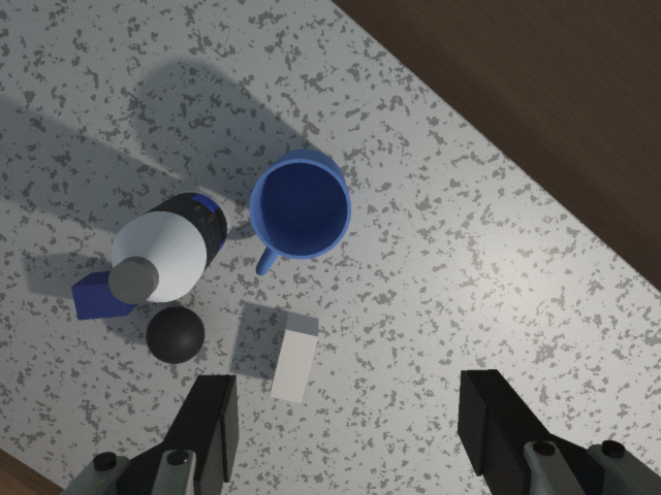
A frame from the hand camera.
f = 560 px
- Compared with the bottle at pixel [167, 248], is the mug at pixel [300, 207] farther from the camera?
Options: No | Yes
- Yes
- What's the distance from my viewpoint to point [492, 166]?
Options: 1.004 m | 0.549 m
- 0.549 m
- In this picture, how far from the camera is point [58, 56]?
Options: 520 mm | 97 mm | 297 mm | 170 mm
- 520 mm
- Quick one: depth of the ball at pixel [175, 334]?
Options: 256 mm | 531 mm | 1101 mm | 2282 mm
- 531 mm
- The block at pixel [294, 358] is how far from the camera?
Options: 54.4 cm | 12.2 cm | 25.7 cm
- 54.4 cm
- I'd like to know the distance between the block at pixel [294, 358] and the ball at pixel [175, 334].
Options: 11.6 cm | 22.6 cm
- 11.6 cm
